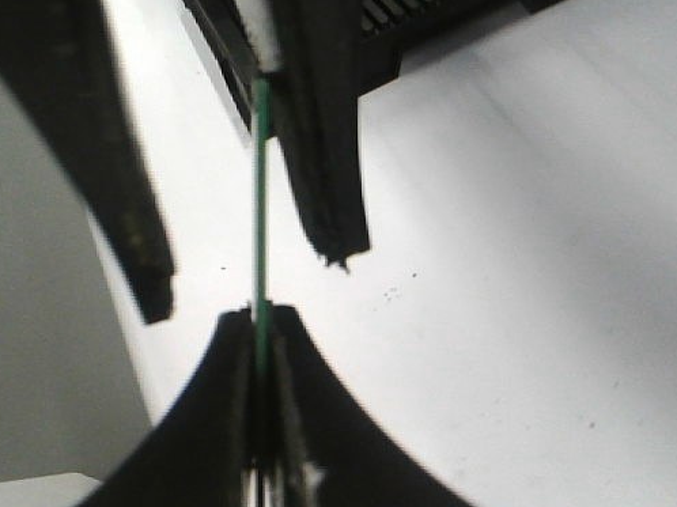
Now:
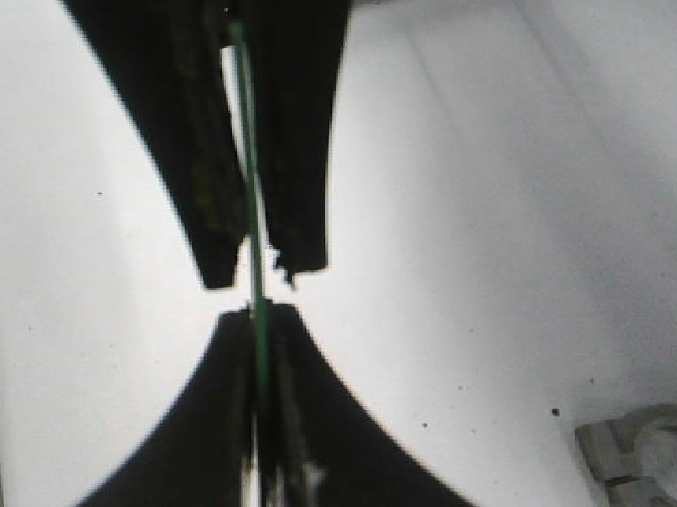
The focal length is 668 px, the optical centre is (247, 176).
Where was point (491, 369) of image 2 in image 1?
[635, 368]
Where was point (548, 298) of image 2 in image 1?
[671, 294]
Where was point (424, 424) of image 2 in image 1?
[584, 431]
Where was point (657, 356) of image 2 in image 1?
out of view
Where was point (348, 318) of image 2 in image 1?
[484, 343]
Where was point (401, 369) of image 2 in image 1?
[548, 382]
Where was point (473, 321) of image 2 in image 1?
[606, 327]
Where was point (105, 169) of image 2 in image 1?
[222, 243]
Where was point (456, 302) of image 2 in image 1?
[584, 312]
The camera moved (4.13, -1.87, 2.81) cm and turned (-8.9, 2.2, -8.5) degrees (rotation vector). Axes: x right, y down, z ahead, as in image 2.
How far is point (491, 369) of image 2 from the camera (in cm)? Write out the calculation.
Match in image 1: (635, 368)
Lens distortion: small
With the camera's turn undone = (635, 368) rotated by (8.9, -2.2, 8.5) degrees = (565, 307)
Disparity in x = 565 - 491 = 74 px
Pixels from centre = 565 - 247 = 318 px
Depth = (focal length · move right - pixels from centre · move ahead) / disparity = (668 · 4.13 - 318 · 2.81) / 74 = (2758.84 - 893.58) / 74 = 1865.26 / 74 = 25.2 cm
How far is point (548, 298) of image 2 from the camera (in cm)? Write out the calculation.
Match in image 1: (671, 294)
Lens distortion: small
With the camera's turn undone = (671, 294) rotated by (8.9, -2.2, 8.5) degrees = (614, 244)
Disparity in x = 614 - 548 = 66 px
Pixels from centre = 614 - 247 = 367 px
Depth = (focal length · move right - pixels from centre · move ahead) / disparity = (668 · 4.13 - 367 · 2.81) / 66 = (2758.84 - 1031.27) / 66 = 1727.57 / 66 = 26.2 cm
